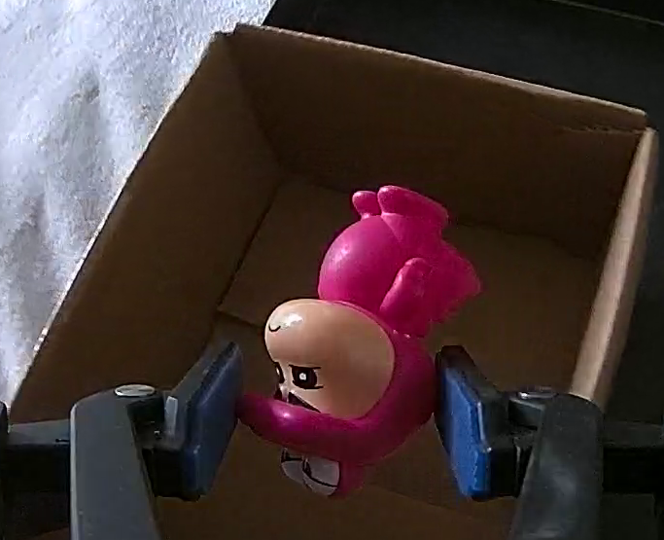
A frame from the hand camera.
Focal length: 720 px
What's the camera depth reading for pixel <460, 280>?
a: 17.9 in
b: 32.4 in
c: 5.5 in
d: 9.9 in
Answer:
c
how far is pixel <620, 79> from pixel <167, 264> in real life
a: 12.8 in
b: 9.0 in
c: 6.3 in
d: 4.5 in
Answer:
b
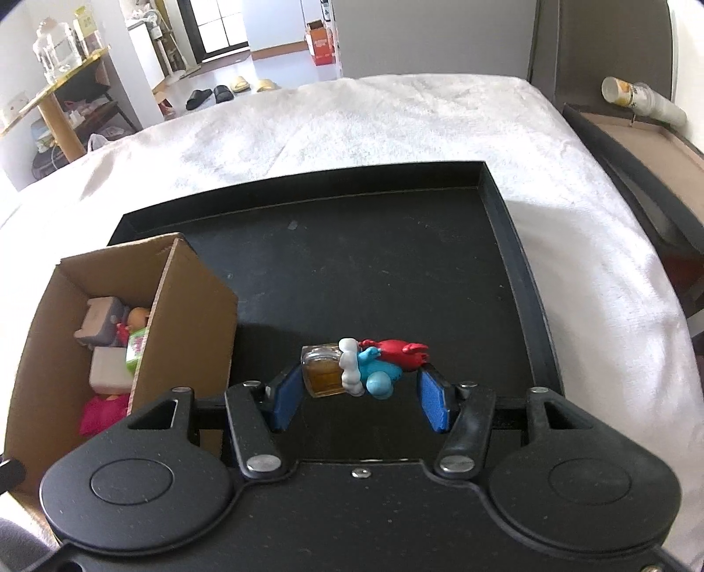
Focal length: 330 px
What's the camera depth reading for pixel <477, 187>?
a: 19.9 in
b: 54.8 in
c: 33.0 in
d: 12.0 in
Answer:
d
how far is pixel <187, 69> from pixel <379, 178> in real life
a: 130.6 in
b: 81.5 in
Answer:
a
